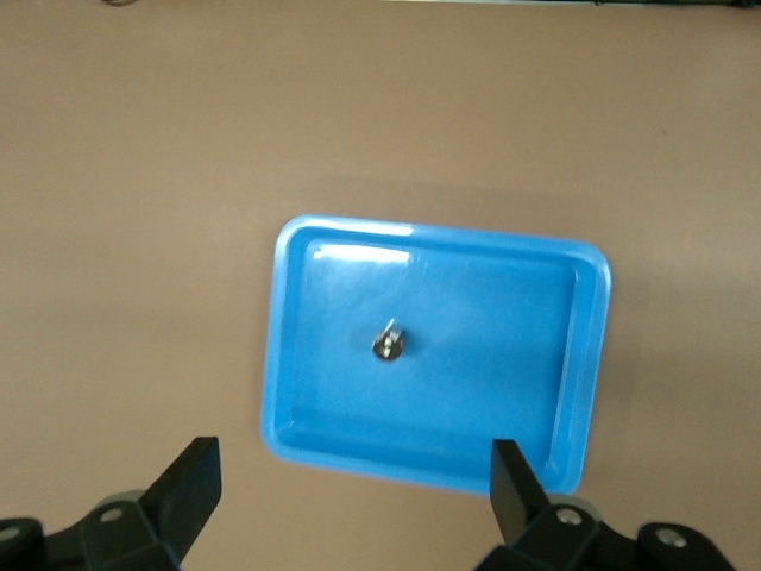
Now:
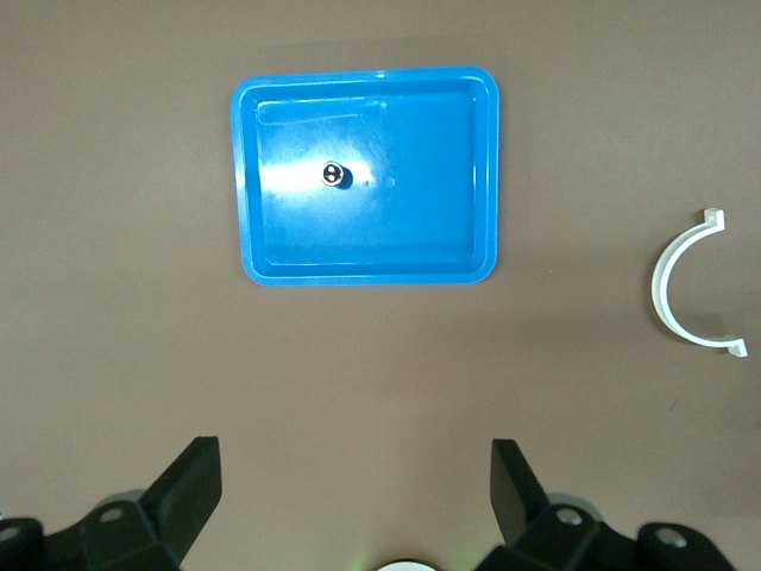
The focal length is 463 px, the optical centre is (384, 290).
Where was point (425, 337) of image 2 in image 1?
[470, 551]
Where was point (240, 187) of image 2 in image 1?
[272, 338]
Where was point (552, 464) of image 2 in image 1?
out of view
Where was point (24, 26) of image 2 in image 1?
[62, 118]
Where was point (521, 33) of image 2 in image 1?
[646, 207]
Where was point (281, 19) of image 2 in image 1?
[353, 148]
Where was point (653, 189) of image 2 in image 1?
out of view
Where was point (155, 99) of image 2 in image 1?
[190, 216]
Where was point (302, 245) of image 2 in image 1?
[335, 413]
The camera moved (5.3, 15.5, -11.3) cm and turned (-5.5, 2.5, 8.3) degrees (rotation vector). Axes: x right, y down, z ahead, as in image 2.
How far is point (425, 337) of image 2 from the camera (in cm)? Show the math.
In image 1: (470, 551)
Lens distortion: small
With the camera's turn undone = (470, 551) rotated by (5.5, -2.5, -8.3) degrees = (477, 481)
Shift in y = 481 - 337 = 144 px
Pixels from centre = 481 - 290 = 191 px
Depth = (focal length * move down - pixels from centre * move ahead) / shift = (463 * 15.5 - 191 * (-11.3)) / 144 = (7176.5 - (-2158.3)) / 144 = 9334.8 / 144 = 64.8 cm
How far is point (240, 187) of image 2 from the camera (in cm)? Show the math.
In image 1: (272, 338)
Lens distortion: small
With the camera's turn undone = (272, 338) rotated by (5.5, -2.5, -8.3) degrees = (256, 311)
Shift in y = 311 - 187 = 124 px
Pixels from centre = 311 - 290 = 21 px
Depth = (focal length * move down - pixels from centre * move ahead) / shift = (463 * 15.5 - 21 * (-11.3)) / 124 = (7176.5 - (-237.3)) / 124 = 7413.8 / 124 = 59.8 cm
